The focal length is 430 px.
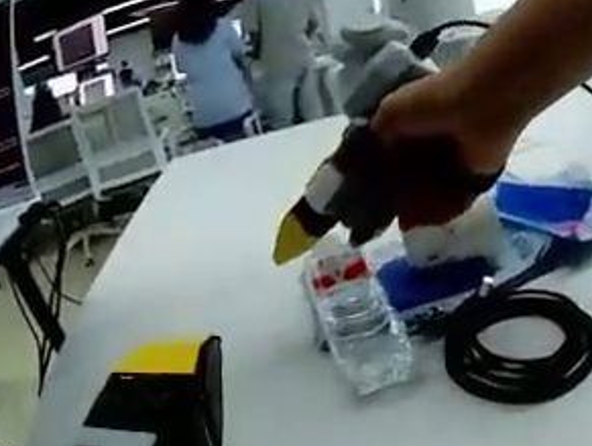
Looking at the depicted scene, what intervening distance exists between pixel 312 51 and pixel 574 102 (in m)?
2.26

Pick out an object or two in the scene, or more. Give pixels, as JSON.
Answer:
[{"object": "black cable coil", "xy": [523, 343]}]

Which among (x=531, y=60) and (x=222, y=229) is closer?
(x=531, y=60)

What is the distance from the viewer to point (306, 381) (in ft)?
1.04

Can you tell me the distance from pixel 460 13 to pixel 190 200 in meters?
4.72

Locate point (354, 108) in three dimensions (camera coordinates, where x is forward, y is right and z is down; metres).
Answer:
(0.294, 0.041, -0.080)

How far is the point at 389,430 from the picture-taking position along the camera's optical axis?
25.4cm

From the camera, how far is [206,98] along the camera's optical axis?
8.727ft

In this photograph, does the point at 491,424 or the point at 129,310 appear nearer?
the point at 491,424

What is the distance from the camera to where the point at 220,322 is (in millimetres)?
421

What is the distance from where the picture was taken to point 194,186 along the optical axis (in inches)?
34.48

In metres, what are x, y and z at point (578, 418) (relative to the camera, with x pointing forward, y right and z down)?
(0.203, 0.160, 0.129)

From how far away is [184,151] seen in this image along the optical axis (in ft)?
9.05

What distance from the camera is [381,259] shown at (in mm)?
428

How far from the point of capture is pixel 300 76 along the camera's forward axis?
2.78 metres

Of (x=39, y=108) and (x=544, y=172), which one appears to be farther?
(x=39, y=108)

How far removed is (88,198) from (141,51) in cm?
405.6

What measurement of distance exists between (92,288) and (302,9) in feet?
8.23
